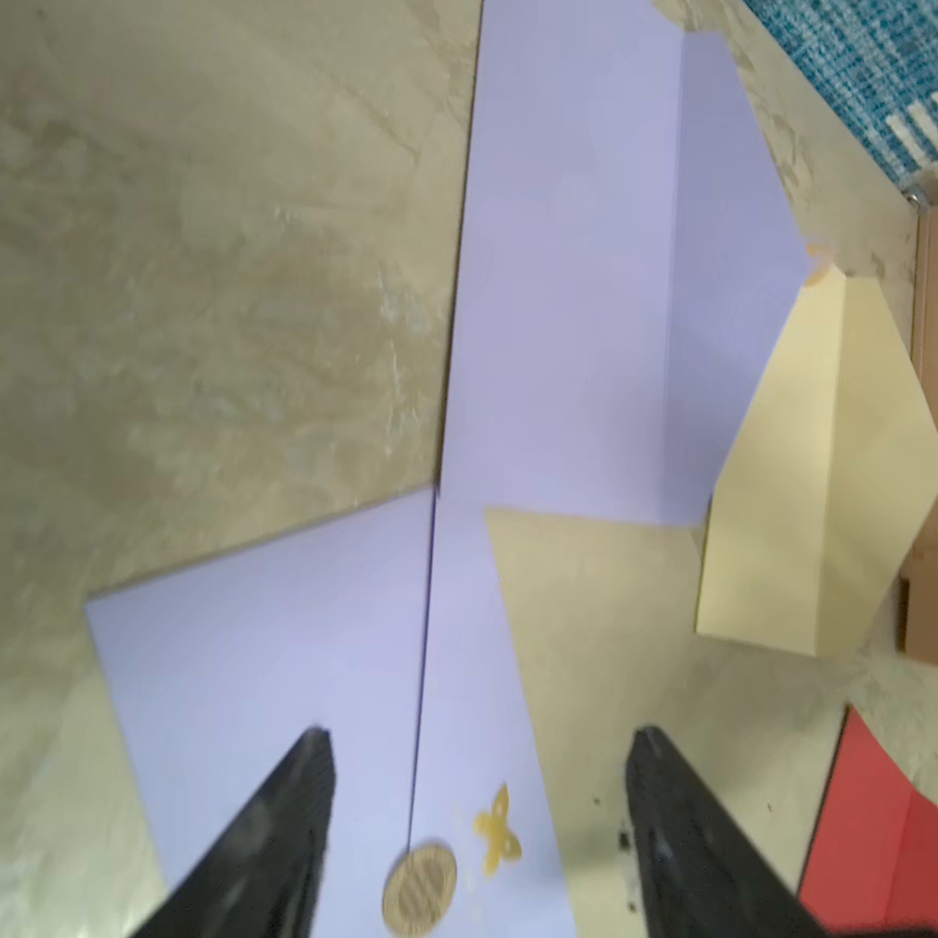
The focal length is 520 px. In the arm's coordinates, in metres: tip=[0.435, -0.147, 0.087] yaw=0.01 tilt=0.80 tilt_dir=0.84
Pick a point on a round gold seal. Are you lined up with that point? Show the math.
Round gold seal: pixel (421, 884)
Spot straight below the gripper: (355, 664)
Offset right in the image ≈ 0.022 m
Offset up in the image ≈ -0.065 m
Image right, in the arm's axes = (cos(yaw), sin(yaw)) = (cos(0.01), sin(0.01)) = (1.000, 0.010)
Image up, in the arm's axes = (-sin(yaw), cos(yaw)) = (-0.010, 1.000)
Move = offset right * image right + offset up * image up = 0.022 * (1.000, 0.010) + (-0.065) * (-0.010, 1.000) = (0.023, -0.065) m
New position = tip + move = (0.435, -0.147) + (0.023, -0.065) = (0.458, -0.212) m
Distance to move = sqrt(0.023^2 + (-0.065)^2) = 0.069 m
Lined up (within 0.02 m)? 0.069 >= 0.02, so no
